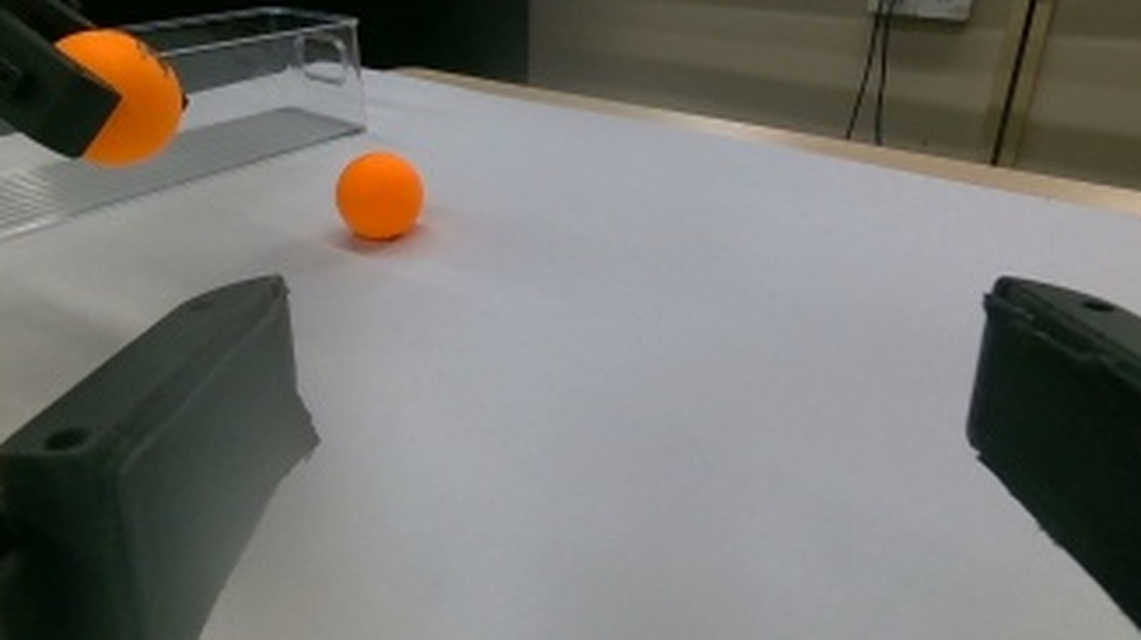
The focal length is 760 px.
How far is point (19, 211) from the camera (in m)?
0.360
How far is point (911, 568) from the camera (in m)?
0.181
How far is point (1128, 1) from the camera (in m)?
1.222
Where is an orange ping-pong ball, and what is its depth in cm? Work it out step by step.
Position in the image: (145, 120)
Edges: (110, 29), (140, 158)
Span in pixels = √((140 - 110)² + (158 - 29)²) = 132 px
Physical span ≈ 3.8 cm
Depth = focal length · physical span / span in pixels = 760 · 3.8 / 132 = 21.9 cm
